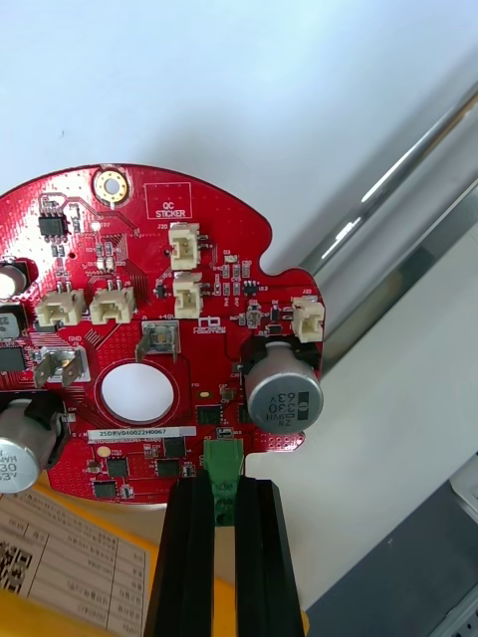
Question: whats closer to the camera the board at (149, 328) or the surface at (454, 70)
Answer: The board at (149, 328).

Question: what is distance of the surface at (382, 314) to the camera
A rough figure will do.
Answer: Around 13 cm.

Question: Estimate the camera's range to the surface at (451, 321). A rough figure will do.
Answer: Around 18 cm.

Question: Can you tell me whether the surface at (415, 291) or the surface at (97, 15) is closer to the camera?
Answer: The surface at (97, 15).

